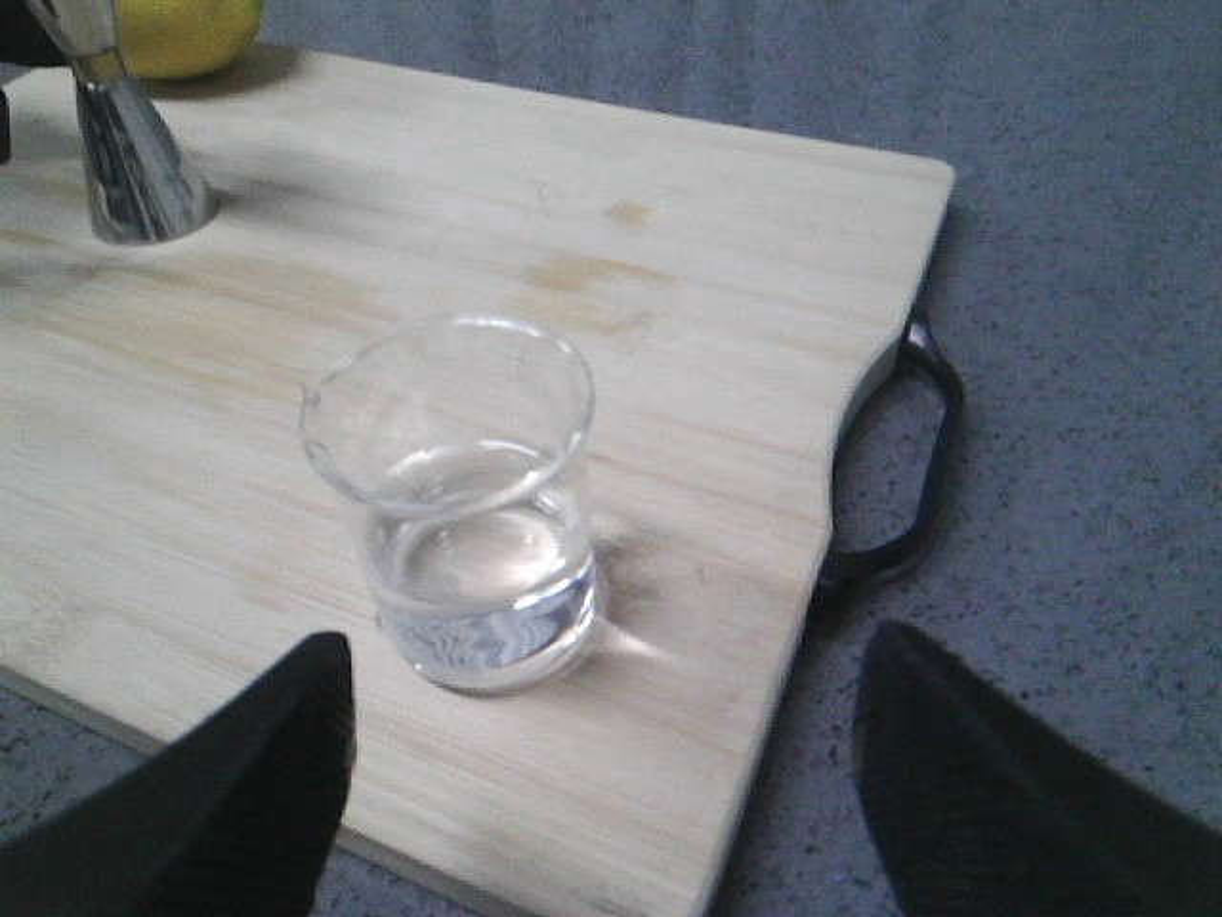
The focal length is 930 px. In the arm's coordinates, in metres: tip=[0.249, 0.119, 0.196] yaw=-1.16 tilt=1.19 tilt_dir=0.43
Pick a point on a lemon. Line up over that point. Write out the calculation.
Lemon: pixel (172, 39)
Where the gripper would land: (641, 889)
Error right in the image ≈ -0.165 m
Error up in the image ≈ 0.303 m
Image right, in the arm's axes = (cos(yaw), sin(yaw)) = (cos(-1.16), sin(-1.16)) = (0.399, -0.917)
Image up, in the arm's axes = (-sin(yaw), cos(yaw)) = (0.917, 0.399)
Move = error right × image right + error up × image up = -0.165 × (0.399, -0.917) + 0.303 × (0.917, 0.399) = (0.212, 0.272) m
Target = tip + move = (0.249, 0.119) + (0.212, 0.272) = (0.461, 0.391) m
Length of the move = √(0.212² + 0.272²) = 0.345 m
Lined up to begin with (within 0.02 m)? 0.345 ≥ 0.02, so no
